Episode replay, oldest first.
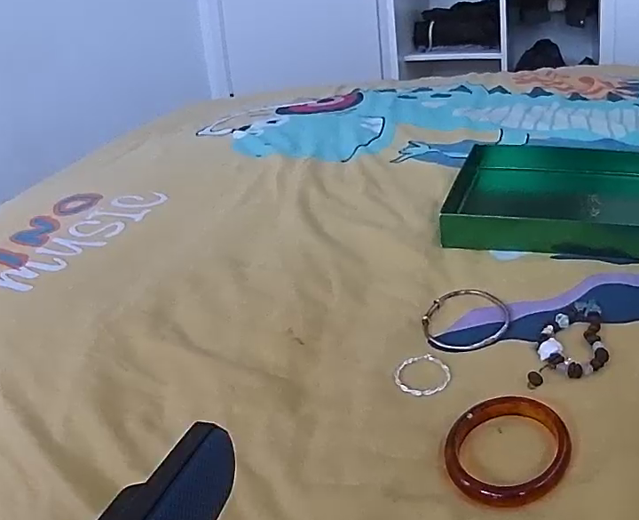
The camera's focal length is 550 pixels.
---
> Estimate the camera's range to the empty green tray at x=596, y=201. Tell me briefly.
About 21.6 inches from the camera.
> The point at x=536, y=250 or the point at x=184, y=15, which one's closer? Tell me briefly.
the point at x=536, y=250
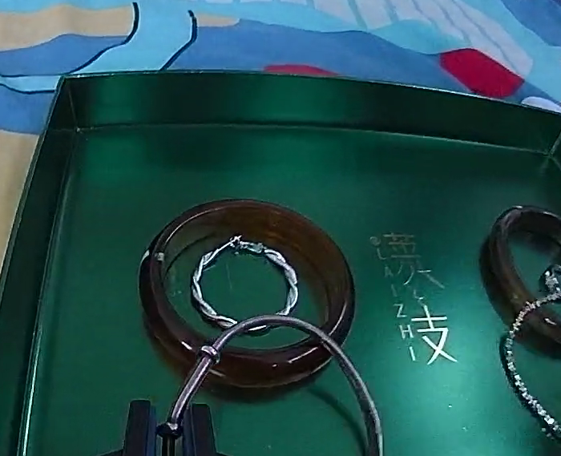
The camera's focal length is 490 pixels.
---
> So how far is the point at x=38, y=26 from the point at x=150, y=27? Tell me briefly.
approx 3.6 inches
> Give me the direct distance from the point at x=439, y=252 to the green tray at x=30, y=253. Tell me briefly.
Looks like 6.6 inches.
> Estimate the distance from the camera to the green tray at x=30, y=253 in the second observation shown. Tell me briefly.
Roughly 6.0 inches.
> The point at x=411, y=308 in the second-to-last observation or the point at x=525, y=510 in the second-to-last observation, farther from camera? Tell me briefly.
Looks like the point at x=411, y=308 in the second-to-last observation.
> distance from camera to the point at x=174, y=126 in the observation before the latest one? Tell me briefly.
That's 49.4 inches.
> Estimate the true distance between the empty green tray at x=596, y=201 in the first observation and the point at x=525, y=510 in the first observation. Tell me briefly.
Estimated: 16.1 inches.
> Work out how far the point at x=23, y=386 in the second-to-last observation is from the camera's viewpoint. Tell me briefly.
Close to 16.2 inches.
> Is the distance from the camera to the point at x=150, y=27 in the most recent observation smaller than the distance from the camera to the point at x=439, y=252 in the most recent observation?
no
